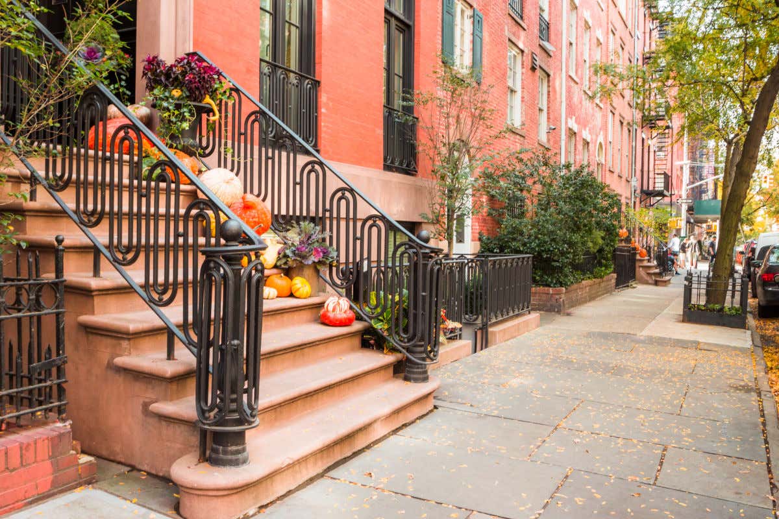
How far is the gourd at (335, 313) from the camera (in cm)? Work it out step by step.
Endpoints: (319, 315), (355, 315)
Actual size ≈ 31.9 cm
Size in the image = 355 − 319 = 36 px
Focal length ≈ 620 px
Depth = focal length × actual size / size in the image = 620 × 31.9 / 36 = 549.4 cm
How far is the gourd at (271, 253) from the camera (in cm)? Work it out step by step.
Endpoints: (274, 238), (267, 269)
Actual size ≈ 29.4 cm
Size in the image = √((274 − 267)² + (269 − 238)²) = 32 px
Depth = focal length × actual size / size in the image = 620 × 29.4 / 32 = 569.6 cm
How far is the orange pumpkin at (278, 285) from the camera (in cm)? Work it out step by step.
Endpoints: (264, 284), (291, 284)
Actual size ≈ 24.8 cm
Size in the image = 291 − 264 = 27 px
Depth = focal length × actual size / size in the image = 620 × 24.8 / 27 = 569.5 cm
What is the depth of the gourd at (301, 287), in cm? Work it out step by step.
Endpoints: (300, 276), (300, 299)
Actual size ≈ 21.0 cm
Size in the image = 299 − 276 = 23 px
Depth = focal length × actual size / size in the image = 620 × 21.0 / 23 = 566.1 cm
